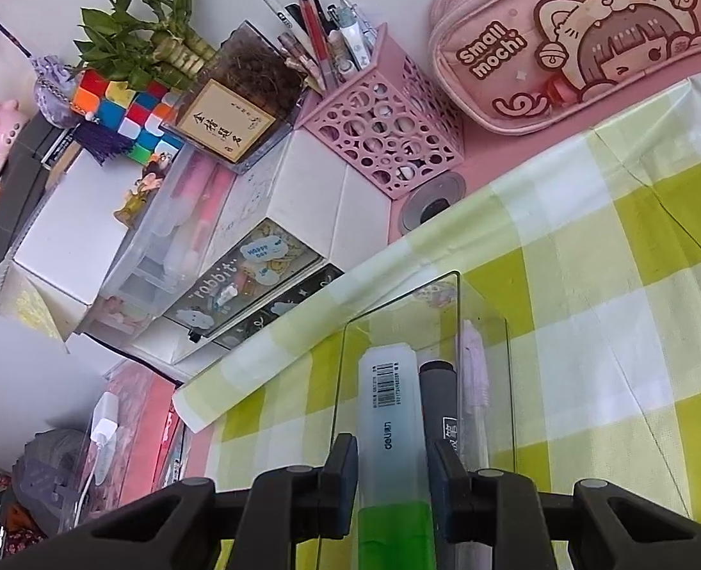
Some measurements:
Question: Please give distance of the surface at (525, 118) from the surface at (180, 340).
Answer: 34.1 cm

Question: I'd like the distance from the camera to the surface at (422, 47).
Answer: 32.6 cm

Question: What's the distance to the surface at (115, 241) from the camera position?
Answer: 33.1 cm

